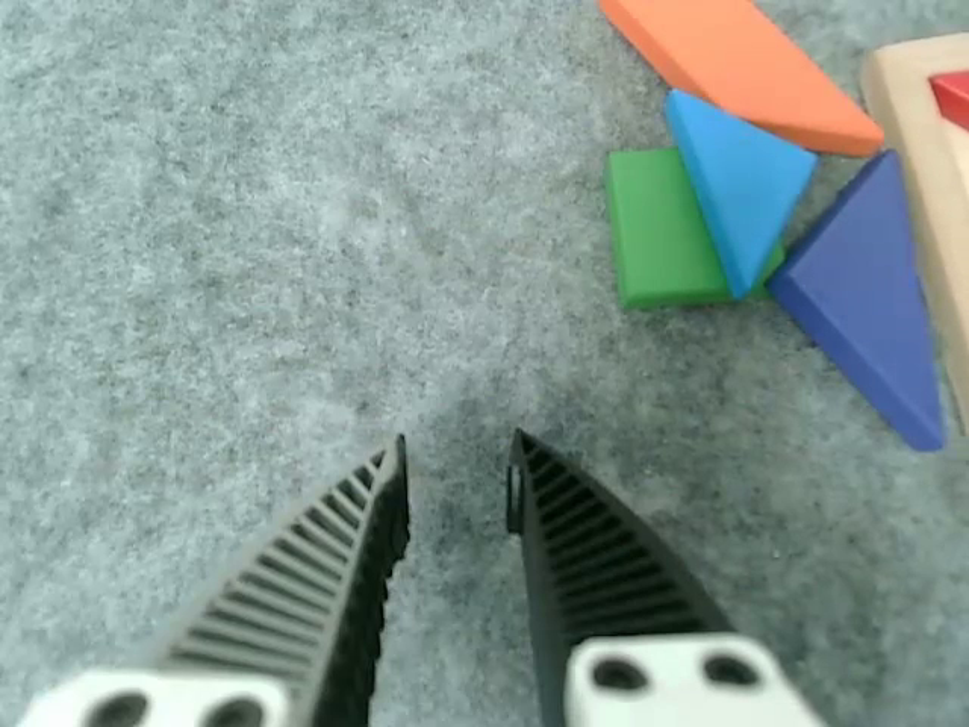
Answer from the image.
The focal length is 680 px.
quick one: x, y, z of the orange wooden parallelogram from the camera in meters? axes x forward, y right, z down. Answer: 0.147, 0.056, -0.066
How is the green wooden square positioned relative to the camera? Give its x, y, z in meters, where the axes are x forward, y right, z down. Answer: 0.143, 0.037, -0.031
